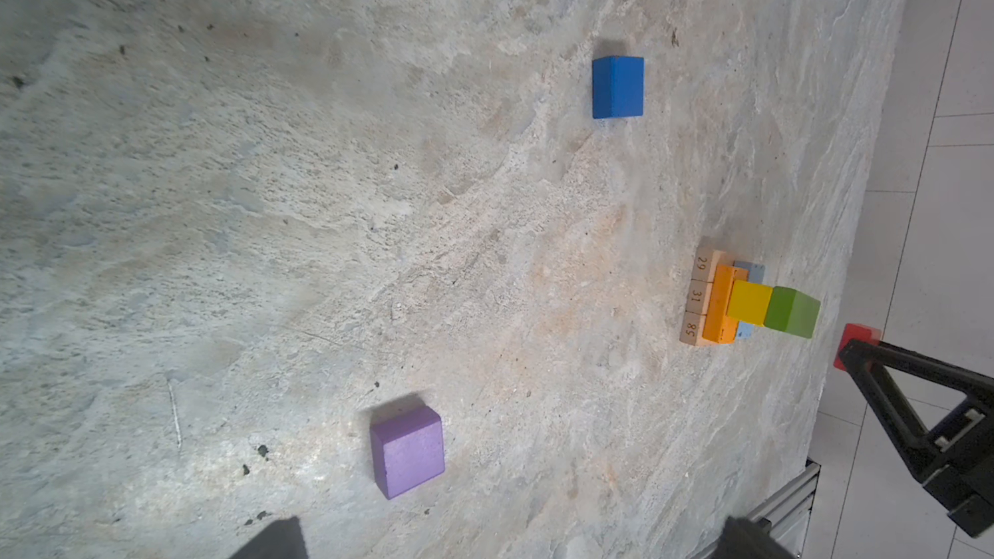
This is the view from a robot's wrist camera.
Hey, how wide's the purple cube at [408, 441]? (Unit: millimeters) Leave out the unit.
32

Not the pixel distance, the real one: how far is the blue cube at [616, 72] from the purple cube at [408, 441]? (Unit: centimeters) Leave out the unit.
21.0

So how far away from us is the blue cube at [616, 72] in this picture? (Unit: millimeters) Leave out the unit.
247

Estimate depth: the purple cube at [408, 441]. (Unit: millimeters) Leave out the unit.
204

